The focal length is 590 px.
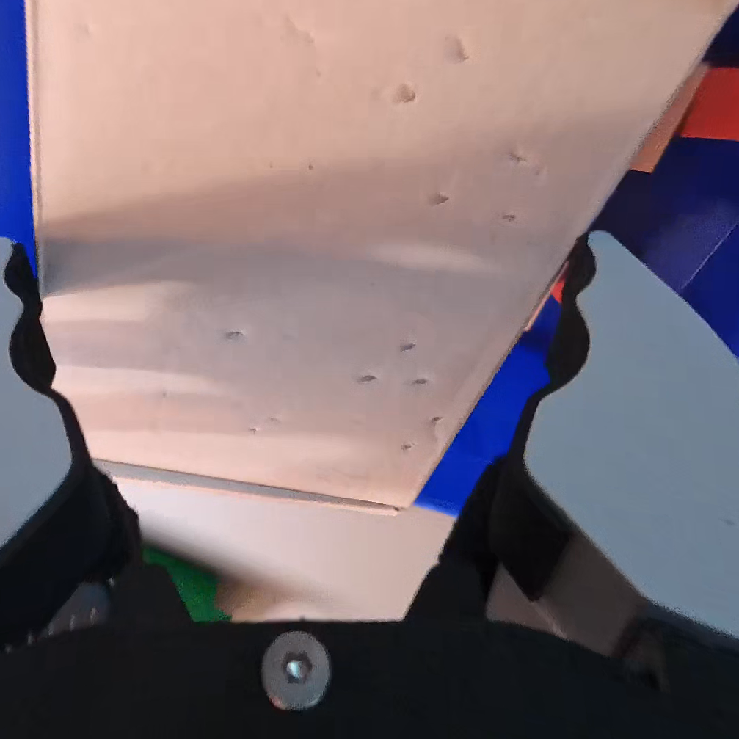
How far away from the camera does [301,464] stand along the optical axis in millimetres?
158

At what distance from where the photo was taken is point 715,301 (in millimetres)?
273

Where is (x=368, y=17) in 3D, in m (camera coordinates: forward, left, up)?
(0.082, 0.000, 0.054)

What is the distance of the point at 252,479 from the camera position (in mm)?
162

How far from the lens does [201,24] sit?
0.08 meters

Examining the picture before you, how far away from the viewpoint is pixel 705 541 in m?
0.07

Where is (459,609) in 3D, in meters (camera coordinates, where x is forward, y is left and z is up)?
(0.063, -0.008, -0.022)

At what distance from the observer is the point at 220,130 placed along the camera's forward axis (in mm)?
92

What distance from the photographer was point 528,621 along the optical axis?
0.08m

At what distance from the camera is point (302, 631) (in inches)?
2.24

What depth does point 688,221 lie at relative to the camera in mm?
266

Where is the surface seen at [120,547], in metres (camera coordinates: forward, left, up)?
(0.143, 0.060, -0.040)
